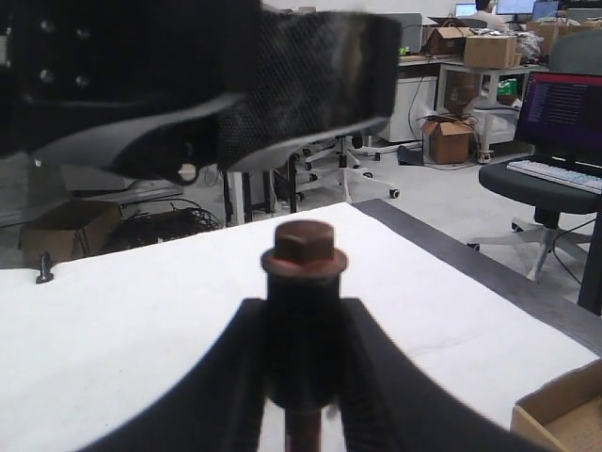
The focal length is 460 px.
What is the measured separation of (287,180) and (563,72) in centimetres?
142.9

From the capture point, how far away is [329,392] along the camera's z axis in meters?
0.11

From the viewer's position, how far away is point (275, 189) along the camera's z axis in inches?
112.76

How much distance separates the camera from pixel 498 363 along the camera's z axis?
0.48m

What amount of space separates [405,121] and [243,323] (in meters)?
3.83

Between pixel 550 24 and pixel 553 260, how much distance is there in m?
2.20

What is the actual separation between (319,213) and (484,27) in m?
3.50

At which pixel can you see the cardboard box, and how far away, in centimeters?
(563, 408), 40.3 centimeters

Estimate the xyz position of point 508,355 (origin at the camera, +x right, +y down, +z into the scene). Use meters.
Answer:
(0.219, 0.159, 0.493)

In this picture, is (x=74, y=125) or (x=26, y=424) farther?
(x=26, y=424)

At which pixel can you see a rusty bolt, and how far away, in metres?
(299, 247), 0.104 metres

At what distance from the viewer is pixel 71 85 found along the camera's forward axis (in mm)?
122

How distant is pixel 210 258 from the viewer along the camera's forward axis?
0.72m

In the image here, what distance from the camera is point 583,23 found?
3.43 meters

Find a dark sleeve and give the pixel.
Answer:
(302, 359)

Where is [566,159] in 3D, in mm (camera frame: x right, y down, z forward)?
(1155, -200, 2029)

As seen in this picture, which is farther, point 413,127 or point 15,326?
point 413,127

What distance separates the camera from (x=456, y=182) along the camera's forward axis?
3.14 m

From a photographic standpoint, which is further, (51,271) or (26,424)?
(51,271)

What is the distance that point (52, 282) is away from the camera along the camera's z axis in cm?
66.6
